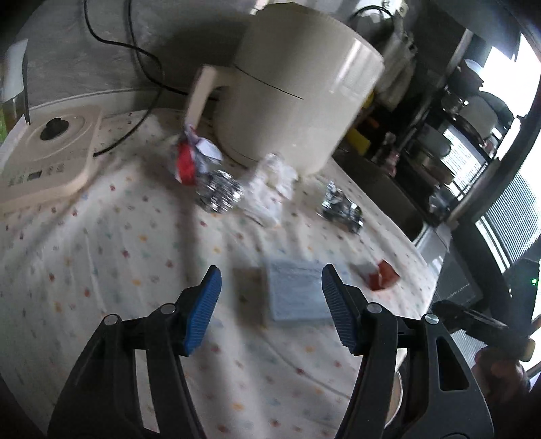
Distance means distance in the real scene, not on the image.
point (150, 290)–point (237, 178) distance:
191 mm
point (150, 290) camera range:
151 mm
point-to-point distance point (383, 266)–point (144, 157):
376 mm
Euclidean distance point (103, 203) to point (169, 202):
81 mm
point (144, 157) distance from lens:
241 mm
lens-to-point (130, 243) distance:
168 mm
point (237, 178) camera depth:
289 mm
